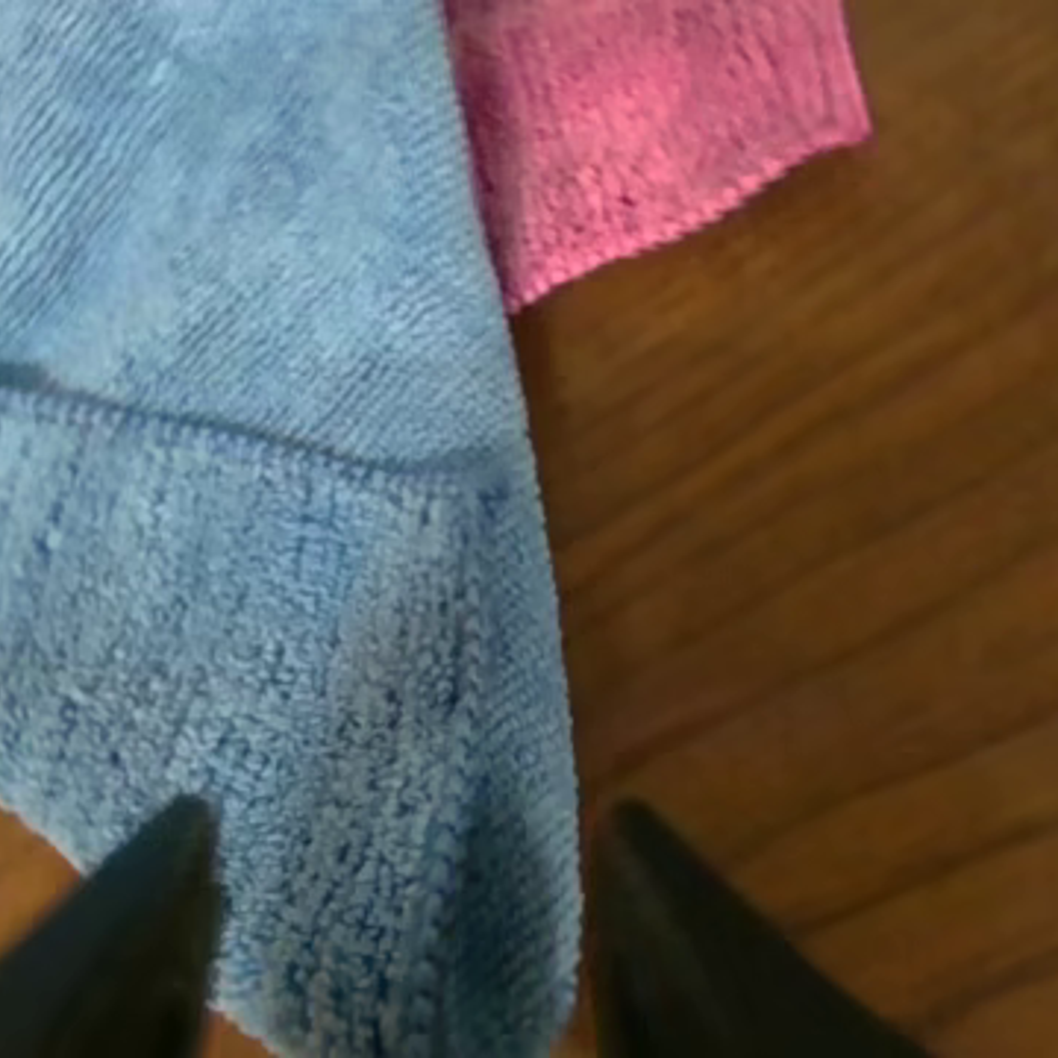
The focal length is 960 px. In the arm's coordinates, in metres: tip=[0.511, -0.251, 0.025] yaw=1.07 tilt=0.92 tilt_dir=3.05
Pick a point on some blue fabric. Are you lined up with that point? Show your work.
Blue fabric: at (145, 412)
Where the gripper would land if lowered straight down: (442, 878)
Gap right in the image ~ -0.045 m
Gap up in the image ~ 0.064 m
Image right, in the arm's axes = (cos(yaw), sin(yaw)) = (cos(1.07), sin(1.07)) = (0.480, 0.877)
Image up, in the arm's axes = (-sin(yaw), cos(yaw)) = (-0.877, 0.480)
Move = gap right * image right + gap up * image up = -0.045 * (0.480, 0.877) + 0.064 * (-0.877, 0.480) = (-0.078, -0.009) m
New position = tip + move = (0.511, -0.251) + (-0.078, -0.009) = (0.433, -0.260) m
Length of the move = sqrt((-0.078)**2 + (-0.009)**2) = 0.079 m
Lined up (within 0.02 m)? 0.079 >= 0.02, so no
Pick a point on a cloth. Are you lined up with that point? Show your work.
Cloth: at (648, 104)
Where the gripper would land if lowered straight down: (442, 878)
Gap right in the image ~ 0.028 m
Gap up in the image ~ 0.111 m
Image right, in the arm's axes = (cos(yaw), sin(yaw)) = (cos(1.07), sin(1.07)) = (0.480, 0.877)
Image up, in the arm's axes = (-sin(yaw), cos(yaw)) = (-0.877, 0.480)
Move = gap right * image right + gap up * image up = 0.028 * (0.480, 0.877) + 0.111 * (-0.877, 0.480) = (-0.084, 0.078) m
New position = tip + move = (0.511, -0.251) + (-0.084, 0.078) = (0.427, -0.173) m
Length of the move = sqrt((-0.084)**2 + 0.078**2) = 0.115 m
Lined up (within 0.02 m)? 0.115 >= 0.02, so no
